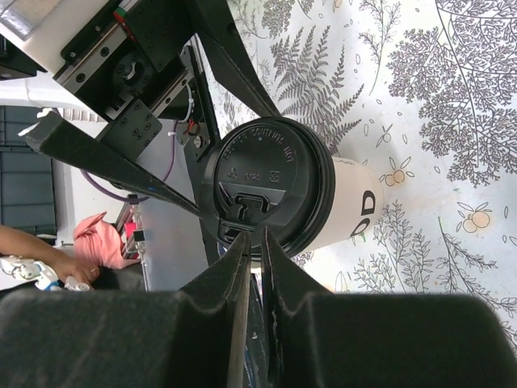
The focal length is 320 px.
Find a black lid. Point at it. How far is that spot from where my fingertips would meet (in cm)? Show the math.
Where the fingertips would meet: pixel (255, 238), depth ≈ 14.9 cm
Black lid: pixel (270, 178), depth ≈ 17.8 cm
Ahead = object depth − fingertip depth = 17.8 − 14.9 = 2.9 cm
Right of the fingertips ≈ 0.8 cm
Down from the fingertips ≈ -3.0 cm
Total distance = √(ahead² + right² + down²) = √(2.9² + 0.8² + (-3.0)²) = 4.2 cm
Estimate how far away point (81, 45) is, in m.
0.172
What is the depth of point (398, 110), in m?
0.234
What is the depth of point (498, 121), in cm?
18.3
